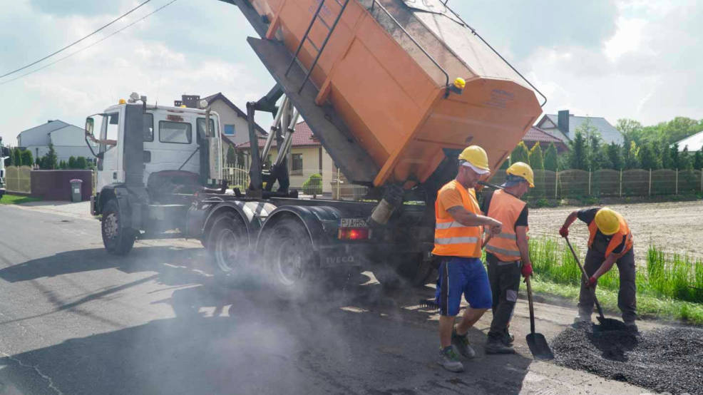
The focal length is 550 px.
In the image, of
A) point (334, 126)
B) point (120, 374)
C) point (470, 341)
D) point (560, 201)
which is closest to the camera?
point (120, 374)

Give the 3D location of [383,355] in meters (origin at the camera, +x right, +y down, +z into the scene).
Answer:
(0.26, 1.27, 4.43)

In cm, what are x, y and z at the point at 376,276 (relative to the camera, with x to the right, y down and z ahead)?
(31, 97, 679)

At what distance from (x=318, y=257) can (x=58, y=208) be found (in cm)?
1945

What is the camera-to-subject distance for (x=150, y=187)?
31.6 feet

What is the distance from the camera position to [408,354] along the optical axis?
14.7ft

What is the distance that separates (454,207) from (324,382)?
1567 millimetres

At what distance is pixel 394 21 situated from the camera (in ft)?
17.7

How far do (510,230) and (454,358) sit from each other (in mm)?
1249

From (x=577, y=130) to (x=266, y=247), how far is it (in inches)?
941

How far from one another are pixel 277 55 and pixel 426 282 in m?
3.39

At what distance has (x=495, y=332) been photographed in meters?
4.64

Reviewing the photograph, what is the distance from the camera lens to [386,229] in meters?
6.07

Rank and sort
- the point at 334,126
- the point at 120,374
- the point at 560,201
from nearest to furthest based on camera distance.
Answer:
the point at 120,374 < the point at 334,126 < the point at 560,201

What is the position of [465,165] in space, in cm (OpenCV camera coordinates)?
(88, -25, 427)

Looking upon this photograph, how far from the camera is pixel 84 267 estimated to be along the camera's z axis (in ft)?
27.3

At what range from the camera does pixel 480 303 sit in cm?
424

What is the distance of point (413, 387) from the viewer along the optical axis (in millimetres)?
3758

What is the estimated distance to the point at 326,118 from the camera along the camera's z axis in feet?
20.6

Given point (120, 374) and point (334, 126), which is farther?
point (334, 126)

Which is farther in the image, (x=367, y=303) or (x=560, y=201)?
(x=560, y=201)

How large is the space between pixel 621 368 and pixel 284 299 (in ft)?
11.4

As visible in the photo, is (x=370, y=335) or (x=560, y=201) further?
(x=560, y=201)
